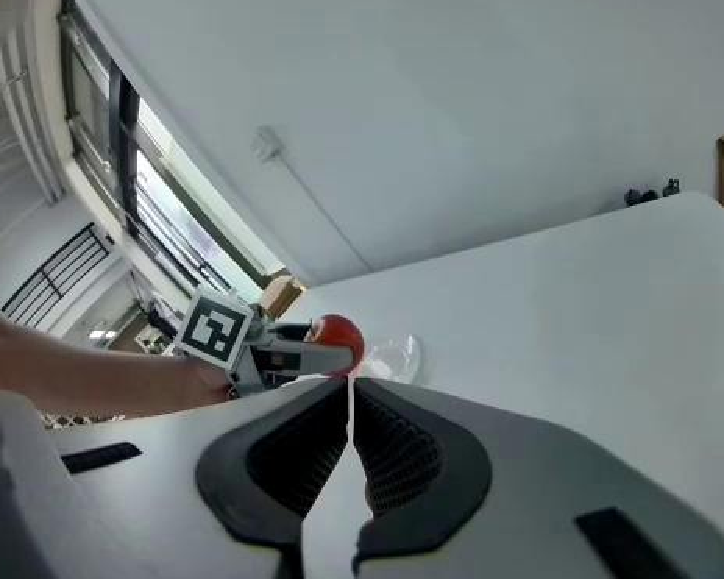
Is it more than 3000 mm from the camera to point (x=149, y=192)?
no
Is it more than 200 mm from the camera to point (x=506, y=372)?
yes
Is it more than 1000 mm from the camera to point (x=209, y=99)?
no
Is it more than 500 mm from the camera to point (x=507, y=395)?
no
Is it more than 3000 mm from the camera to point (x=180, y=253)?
no
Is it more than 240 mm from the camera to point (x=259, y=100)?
yes
